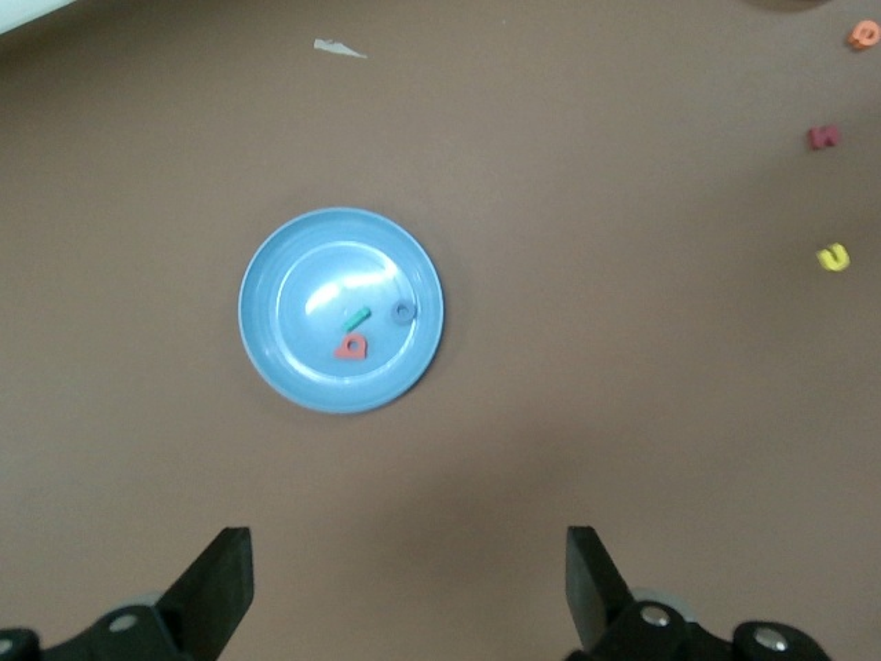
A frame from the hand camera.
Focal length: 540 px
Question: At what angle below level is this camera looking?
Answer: 89°

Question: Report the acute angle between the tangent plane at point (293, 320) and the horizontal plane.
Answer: 2°

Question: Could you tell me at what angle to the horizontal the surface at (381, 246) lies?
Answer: 24°

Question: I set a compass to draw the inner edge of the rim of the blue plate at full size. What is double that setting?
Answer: 7.4 in

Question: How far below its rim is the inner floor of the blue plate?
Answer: 0.7 in

